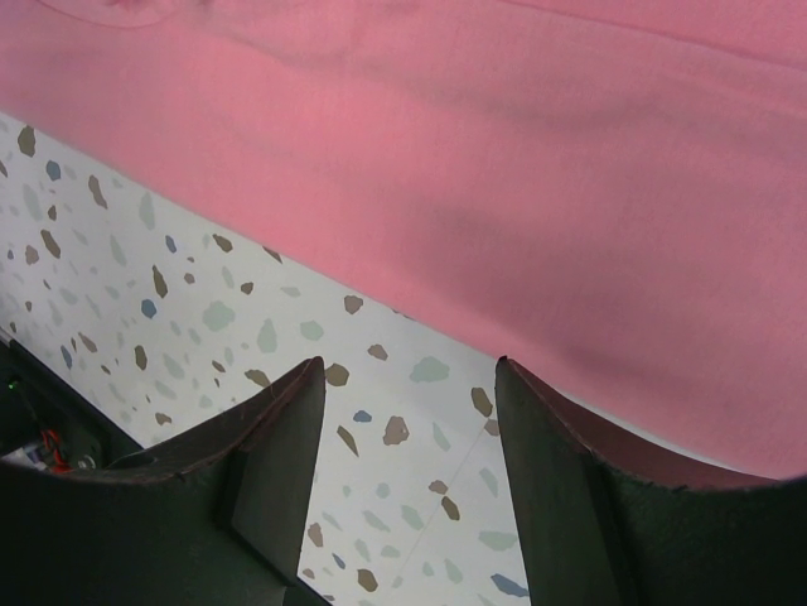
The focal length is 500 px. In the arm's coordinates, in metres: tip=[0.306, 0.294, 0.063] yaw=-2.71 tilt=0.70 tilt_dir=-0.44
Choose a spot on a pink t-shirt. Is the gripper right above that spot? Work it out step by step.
Pink t-shirt: pixel (561, 182)
Spot straight below the gripper: (474, 314)
Offset right in the picture ≈ 0.029 m
Offset up in the picture ≈ 0.051 m
Picture right, in the arm's axes = (cos(yaw), sin(yaw)) = (cos(-2.71), sin(-2.71)) = (-0.908, -0.418)
Picture up, in the arm's axes = (-sin(yaw), cos(yaw)) = (0.418, -0.908)
Move = offset right * picture right + offset up * picture up = 0.029 * (-0.908, -0.418) + 0.051 * (0.418, -0.908) = (-0.005, -0.058) m
New position = tip + move = (0.306, 0.294) + (-0.005, -0.058) = (0.301, 0.236) m
Distance to move = sqrt((-0.005)^2 + (-0.058)^2) = 0.058 m
Lined up (within 0.02 m)? 0.058 >= 0.02, so no
